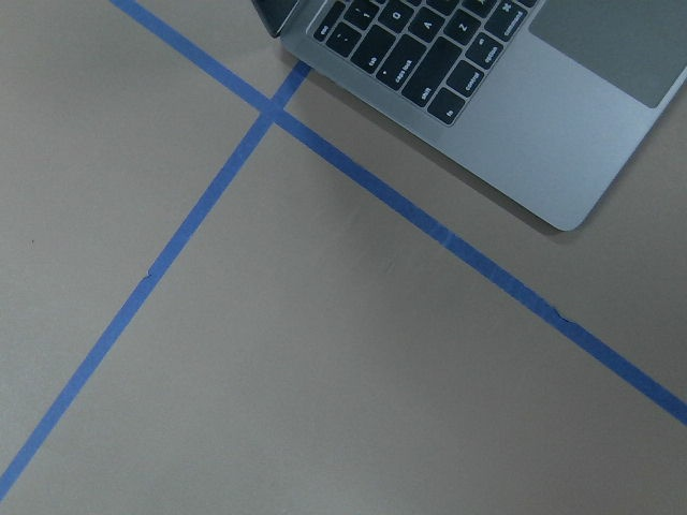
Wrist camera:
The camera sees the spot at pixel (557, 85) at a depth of 29.1 centimeters.
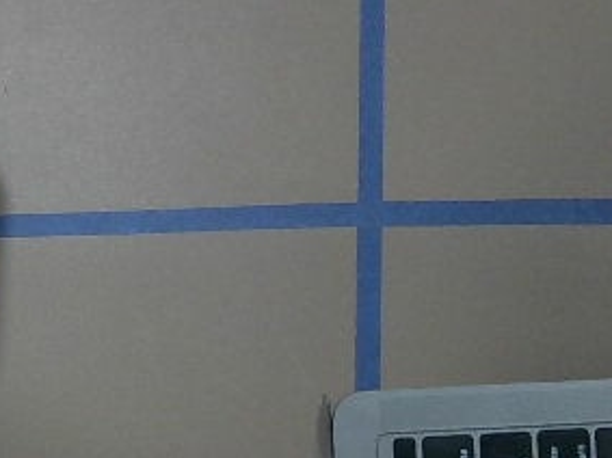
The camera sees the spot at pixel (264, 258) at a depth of 40.9 centimeters.
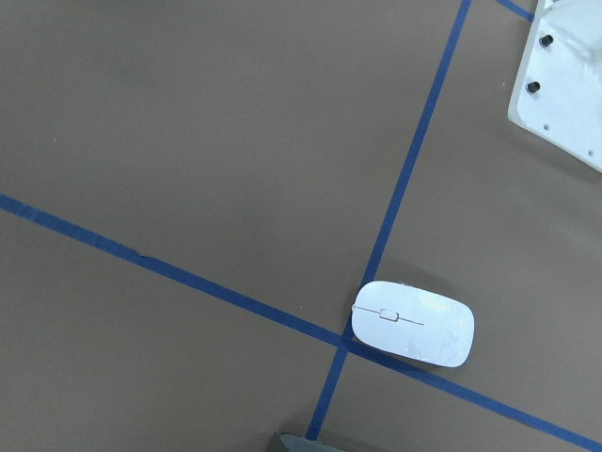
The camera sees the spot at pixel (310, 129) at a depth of 38.6 centimeters.
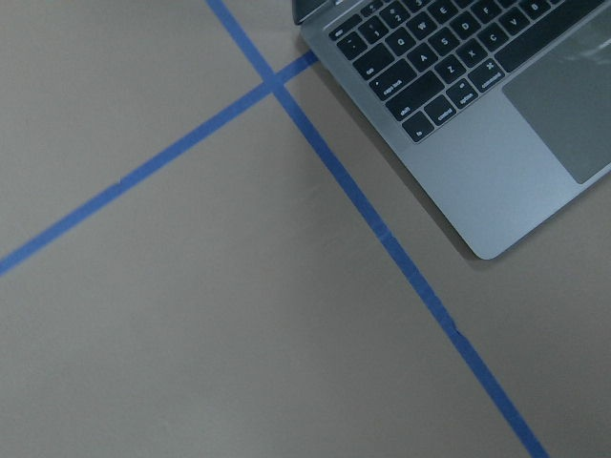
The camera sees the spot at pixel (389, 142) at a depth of 30.9 centimeters.
